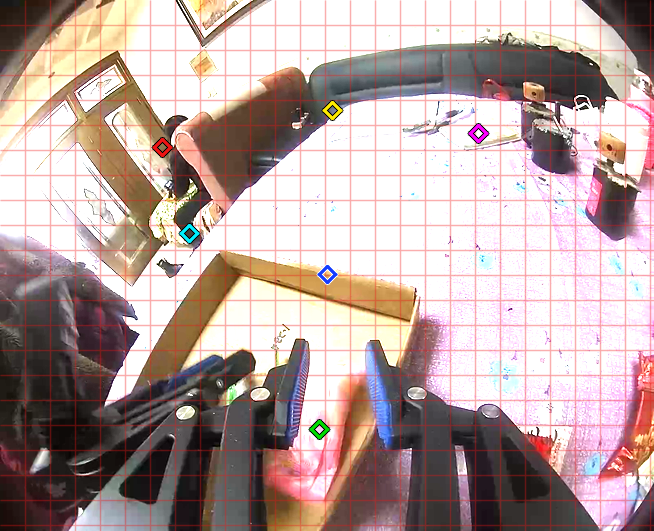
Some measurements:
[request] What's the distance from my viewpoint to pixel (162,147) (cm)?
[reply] 221.7
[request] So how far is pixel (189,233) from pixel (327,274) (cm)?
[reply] 188.3
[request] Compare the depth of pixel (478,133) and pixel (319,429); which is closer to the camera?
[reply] pixel (319,429)
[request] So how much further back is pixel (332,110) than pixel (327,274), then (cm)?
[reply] 104.5
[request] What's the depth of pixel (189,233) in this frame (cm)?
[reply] 166.1
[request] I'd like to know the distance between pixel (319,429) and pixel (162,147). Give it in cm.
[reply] 340.5
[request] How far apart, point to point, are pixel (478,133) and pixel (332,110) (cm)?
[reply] 124.2
